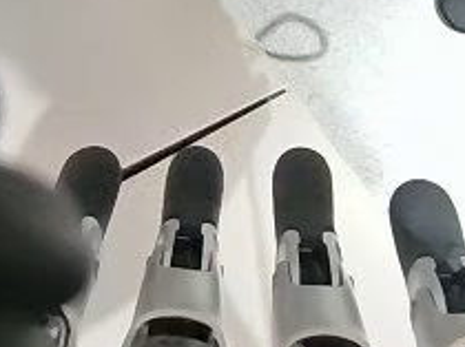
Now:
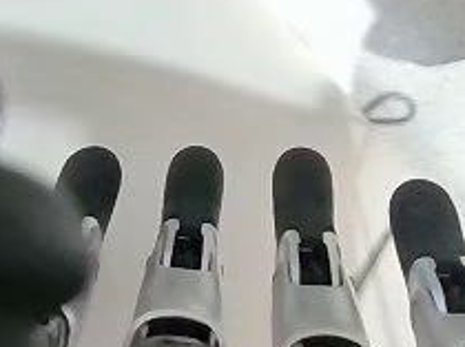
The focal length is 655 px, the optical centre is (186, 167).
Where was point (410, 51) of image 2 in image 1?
out of view
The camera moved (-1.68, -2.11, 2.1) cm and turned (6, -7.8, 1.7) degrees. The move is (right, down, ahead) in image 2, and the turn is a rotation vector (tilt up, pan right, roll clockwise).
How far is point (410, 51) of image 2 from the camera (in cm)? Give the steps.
In image 1: out of view, so can't triangulate
Estimated depth ≈ 56.8 cm
